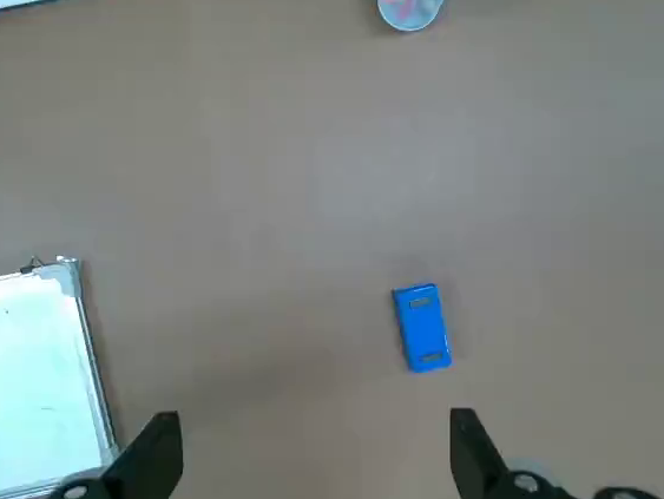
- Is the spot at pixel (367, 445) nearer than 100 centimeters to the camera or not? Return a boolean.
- true
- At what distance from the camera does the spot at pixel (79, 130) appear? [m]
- 0.598 meters
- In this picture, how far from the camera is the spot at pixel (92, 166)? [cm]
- 60.0 centimeters
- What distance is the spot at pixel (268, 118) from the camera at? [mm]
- 596 millimeters
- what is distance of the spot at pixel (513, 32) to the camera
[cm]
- 58.8 centimeters
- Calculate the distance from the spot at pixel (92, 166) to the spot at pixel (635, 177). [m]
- 0.716 meters
